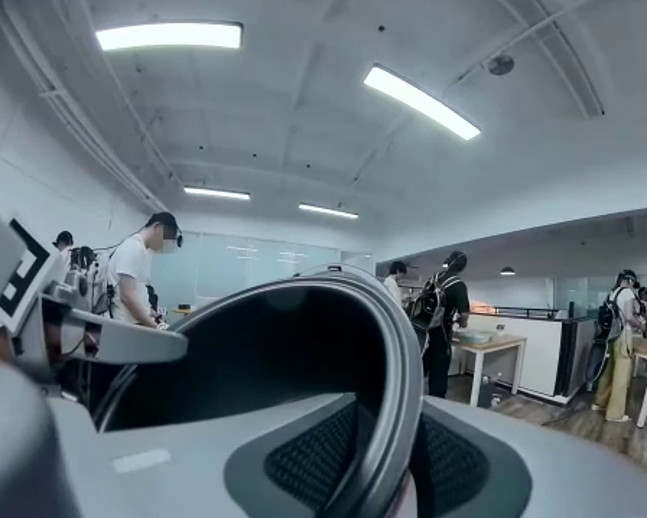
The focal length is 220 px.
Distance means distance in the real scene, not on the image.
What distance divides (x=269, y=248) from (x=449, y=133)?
4592 mm

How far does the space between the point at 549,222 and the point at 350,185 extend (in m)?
3.909

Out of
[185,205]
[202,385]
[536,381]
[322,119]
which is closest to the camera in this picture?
[202,385]

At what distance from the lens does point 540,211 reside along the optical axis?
1.766 m

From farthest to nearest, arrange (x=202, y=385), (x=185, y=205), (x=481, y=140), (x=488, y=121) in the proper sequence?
(x=185, y=205) → (x=481, y=140) → (x=488, y=121) → (x=202, y=385)

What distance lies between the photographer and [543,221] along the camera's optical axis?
172.0 cm

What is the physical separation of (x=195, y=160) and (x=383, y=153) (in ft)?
12.358

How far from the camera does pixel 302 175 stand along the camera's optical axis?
15.525 ft

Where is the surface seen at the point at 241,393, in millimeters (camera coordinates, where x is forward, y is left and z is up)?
(167, 75, -110)

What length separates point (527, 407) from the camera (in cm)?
126.3

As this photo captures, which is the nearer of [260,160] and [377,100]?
[377,100]

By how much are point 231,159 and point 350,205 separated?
9.832ft

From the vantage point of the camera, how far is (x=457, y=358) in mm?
2517

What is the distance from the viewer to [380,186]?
4.736 metres

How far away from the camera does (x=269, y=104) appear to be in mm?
3069

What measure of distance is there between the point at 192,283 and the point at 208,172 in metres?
2.539

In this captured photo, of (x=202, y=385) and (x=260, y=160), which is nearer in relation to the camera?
(x=202, y=385)

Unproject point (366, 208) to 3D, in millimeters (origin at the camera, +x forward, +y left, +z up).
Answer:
(5864, -1115, 1394)

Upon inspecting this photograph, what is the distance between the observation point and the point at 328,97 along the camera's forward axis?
9.101 feet

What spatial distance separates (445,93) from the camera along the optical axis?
6.701ft

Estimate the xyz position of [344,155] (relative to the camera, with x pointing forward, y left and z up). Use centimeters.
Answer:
(398.1, -32.3, 195.0)

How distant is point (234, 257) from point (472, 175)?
5334 millimetres

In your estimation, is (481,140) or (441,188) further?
(441,188)
